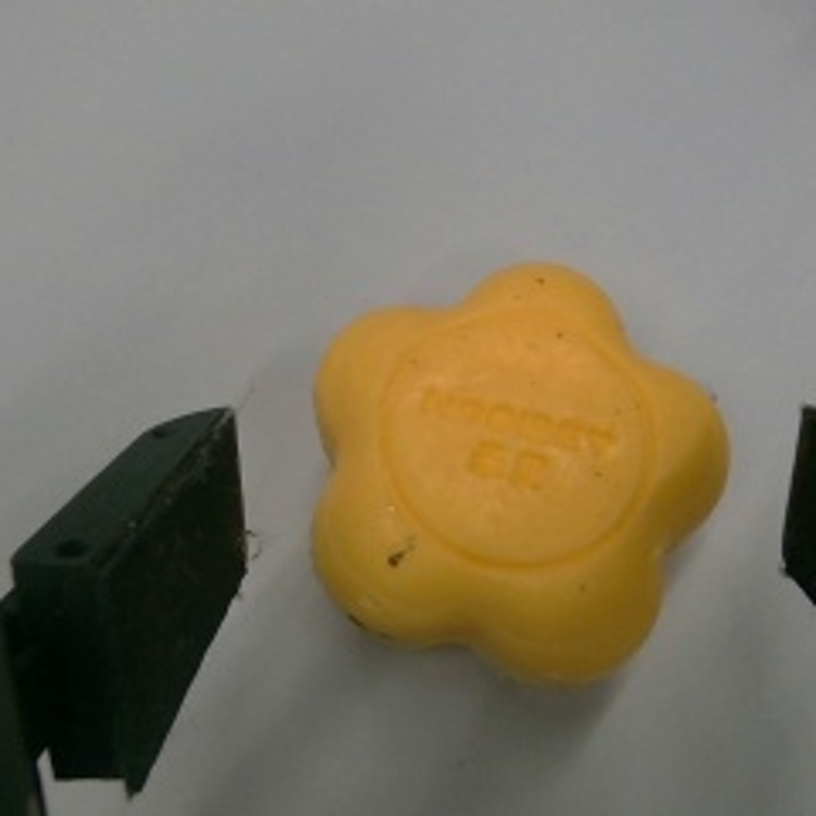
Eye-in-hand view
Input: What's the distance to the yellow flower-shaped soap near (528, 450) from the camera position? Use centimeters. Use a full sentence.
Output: Along the camera's viewing axis, the yellow flower-shaped soap near (528, 450) is 10.3 centimeters out.
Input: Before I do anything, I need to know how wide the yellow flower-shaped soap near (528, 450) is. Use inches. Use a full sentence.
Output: The yellow flower-shaped soap near (528, 450) measures 2.2 inches across.
